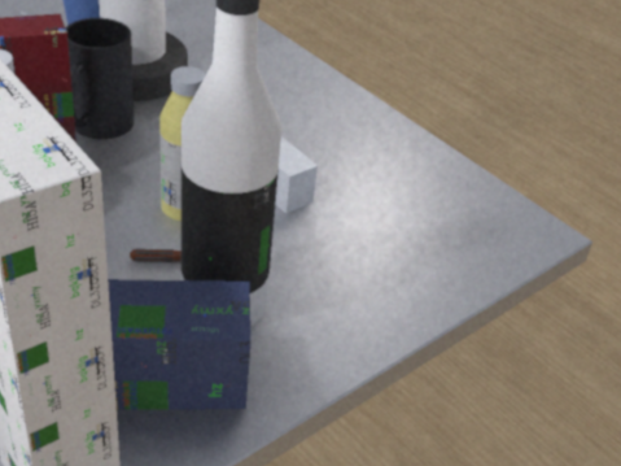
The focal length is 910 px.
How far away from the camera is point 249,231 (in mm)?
715

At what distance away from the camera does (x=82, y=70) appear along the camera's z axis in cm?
91.8

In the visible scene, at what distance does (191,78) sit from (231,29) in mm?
192

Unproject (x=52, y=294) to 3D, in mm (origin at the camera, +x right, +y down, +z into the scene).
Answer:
(-140, 33, 498)

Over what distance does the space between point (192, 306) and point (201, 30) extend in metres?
0.60

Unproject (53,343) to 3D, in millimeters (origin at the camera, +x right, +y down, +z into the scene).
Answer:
(-146, 63, 520)

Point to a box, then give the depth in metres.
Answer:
(18, 277), 0.477 metres

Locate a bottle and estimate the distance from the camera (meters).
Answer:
(231, 155), 0.663 meters

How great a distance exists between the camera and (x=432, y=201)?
95.1 centimetres

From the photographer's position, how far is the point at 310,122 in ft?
3.43

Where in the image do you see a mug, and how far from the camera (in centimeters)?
[101, 77], 93.3 centimeters

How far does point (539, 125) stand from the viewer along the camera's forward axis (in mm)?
2560

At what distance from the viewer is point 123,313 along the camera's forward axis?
67.7 centimetres

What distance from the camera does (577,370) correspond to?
1838 millimetres

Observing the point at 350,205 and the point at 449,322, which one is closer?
the point at 449,322

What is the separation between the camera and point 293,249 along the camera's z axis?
34.31 inches

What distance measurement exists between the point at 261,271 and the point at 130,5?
15.69 inches

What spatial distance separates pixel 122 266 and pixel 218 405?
0.612 feet
